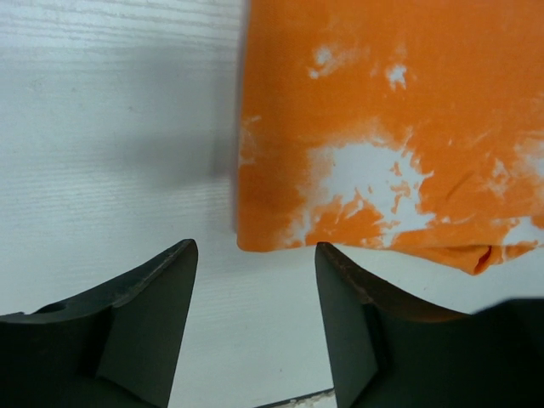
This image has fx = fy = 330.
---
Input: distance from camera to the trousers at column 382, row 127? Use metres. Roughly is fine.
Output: 0.21 m
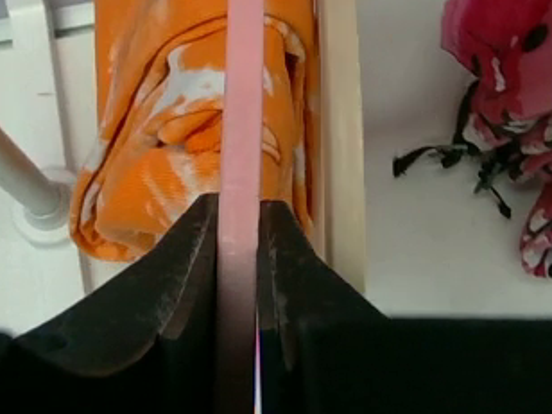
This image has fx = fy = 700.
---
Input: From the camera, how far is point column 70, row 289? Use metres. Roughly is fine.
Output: 0.50 m
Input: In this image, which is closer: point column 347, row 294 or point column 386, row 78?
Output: point column 347, row 294
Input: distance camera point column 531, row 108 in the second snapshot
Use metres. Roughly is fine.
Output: 0.37 m
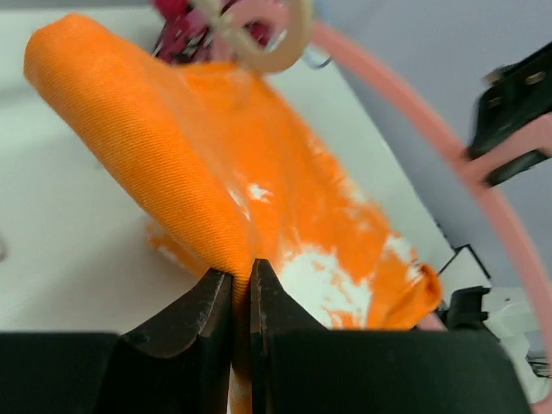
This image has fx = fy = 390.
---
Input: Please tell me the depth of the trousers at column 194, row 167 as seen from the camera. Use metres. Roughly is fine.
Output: 0.13 m
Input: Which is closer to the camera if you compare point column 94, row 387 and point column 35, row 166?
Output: point column 94, row 387
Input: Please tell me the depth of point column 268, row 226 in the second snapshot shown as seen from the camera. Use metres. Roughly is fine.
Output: 0.12 m
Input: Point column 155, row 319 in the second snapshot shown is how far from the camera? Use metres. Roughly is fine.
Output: 0.08 m
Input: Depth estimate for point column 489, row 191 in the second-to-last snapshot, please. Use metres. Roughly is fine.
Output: 0.53 m
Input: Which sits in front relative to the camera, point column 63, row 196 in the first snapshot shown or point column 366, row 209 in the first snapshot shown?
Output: point column 63, row 196 in the first snapshot shown
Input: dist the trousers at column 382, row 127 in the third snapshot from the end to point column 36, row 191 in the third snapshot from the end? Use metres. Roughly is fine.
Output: 0.21 m
